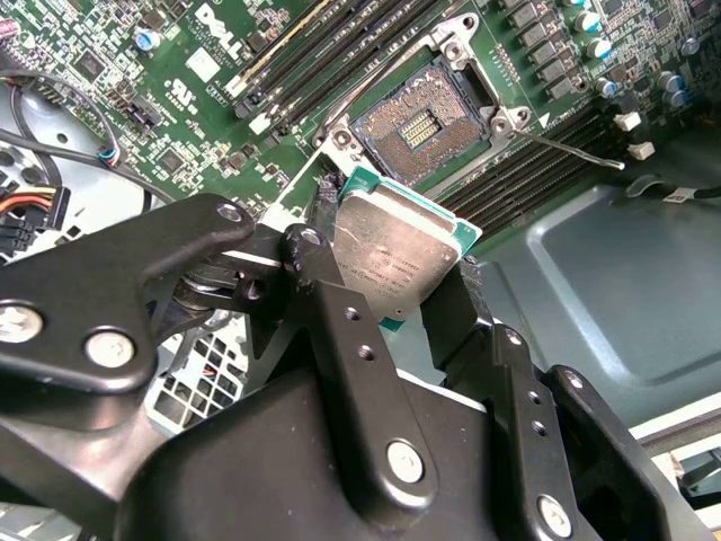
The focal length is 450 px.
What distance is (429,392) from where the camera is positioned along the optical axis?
88 millimetres

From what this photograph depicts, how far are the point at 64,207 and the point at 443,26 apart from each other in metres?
0.214

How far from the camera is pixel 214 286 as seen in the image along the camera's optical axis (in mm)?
109

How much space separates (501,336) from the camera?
11.8cm

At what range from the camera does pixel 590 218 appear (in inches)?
9.99

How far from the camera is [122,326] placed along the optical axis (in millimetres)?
65

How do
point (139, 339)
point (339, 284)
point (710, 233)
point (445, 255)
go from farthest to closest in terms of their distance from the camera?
1. point (710, 233)
2. point (445, 255)
3. point (339, 284)
4. point (139, 339)

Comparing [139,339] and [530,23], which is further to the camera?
[530,23]

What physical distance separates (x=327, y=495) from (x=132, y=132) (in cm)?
24.2

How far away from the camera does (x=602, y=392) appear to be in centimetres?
17.5

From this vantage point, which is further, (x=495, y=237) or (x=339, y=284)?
(x=495, y=237)

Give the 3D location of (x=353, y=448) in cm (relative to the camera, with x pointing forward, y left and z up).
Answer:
(6.4, 0.1, -2.6)

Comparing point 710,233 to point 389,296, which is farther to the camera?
point 710,233

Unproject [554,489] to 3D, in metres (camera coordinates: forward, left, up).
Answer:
(0.072, -0.032, -0.036)

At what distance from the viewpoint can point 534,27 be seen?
21.1 cm

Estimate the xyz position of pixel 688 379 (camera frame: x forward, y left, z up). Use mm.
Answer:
(165, -124, -42)

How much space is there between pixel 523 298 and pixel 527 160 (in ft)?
0.257

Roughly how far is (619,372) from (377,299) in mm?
107

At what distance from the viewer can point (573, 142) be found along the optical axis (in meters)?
0.246

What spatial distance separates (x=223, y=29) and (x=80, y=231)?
0.160 m

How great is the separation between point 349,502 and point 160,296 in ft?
0.172

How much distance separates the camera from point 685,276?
19.3 cm

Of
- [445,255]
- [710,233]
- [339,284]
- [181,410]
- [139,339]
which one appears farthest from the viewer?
[181,410]
